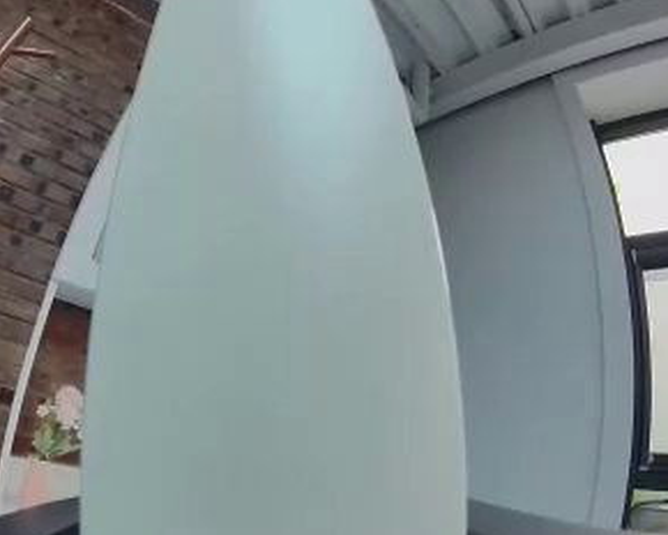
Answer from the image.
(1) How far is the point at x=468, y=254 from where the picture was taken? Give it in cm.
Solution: 150
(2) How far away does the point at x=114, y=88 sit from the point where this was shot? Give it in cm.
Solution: 100
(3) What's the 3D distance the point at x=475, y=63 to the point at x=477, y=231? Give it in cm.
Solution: 89
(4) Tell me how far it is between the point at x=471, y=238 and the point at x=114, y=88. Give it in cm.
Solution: 151
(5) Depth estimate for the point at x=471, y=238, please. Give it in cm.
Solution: 152
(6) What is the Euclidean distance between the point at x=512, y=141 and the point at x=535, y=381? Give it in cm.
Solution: 104
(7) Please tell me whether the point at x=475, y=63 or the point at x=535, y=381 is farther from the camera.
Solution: point at x=475, y=63
